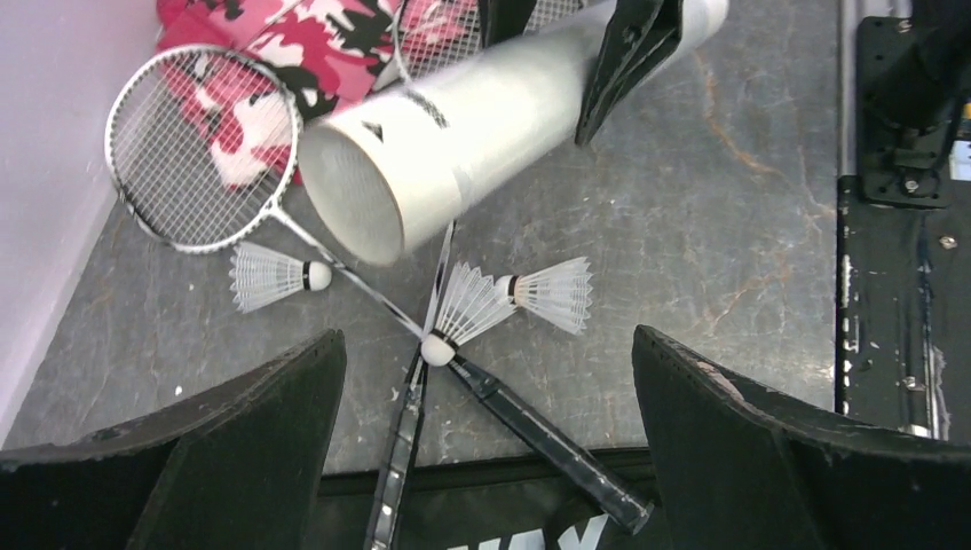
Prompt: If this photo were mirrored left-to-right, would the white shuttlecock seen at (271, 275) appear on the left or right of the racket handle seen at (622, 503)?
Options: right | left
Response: right

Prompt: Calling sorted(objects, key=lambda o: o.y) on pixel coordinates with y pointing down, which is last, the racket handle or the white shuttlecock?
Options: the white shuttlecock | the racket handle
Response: the racket handle

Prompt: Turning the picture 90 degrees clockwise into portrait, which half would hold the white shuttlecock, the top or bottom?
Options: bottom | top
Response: top

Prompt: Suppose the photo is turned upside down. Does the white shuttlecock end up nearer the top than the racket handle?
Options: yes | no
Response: no

